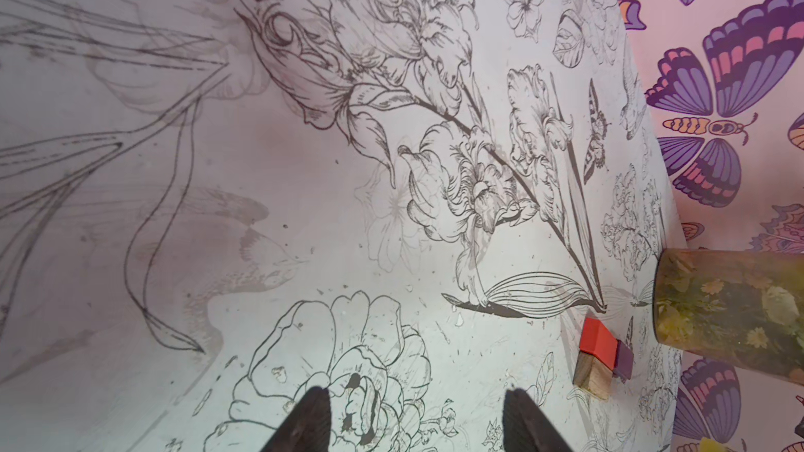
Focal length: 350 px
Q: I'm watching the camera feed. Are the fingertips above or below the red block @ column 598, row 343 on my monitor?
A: below
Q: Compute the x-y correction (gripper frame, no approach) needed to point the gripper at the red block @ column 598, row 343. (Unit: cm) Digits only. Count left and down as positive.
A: [-17.2, 16.6]
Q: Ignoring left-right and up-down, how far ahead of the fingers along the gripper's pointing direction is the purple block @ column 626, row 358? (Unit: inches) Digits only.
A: 8.5
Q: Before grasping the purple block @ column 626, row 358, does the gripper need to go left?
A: no
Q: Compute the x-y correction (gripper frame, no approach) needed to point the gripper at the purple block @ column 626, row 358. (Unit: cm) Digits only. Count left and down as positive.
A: [-23.4, 22.6]
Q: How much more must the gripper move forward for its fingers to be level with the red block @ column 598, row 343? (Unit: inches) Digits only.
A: 7.1
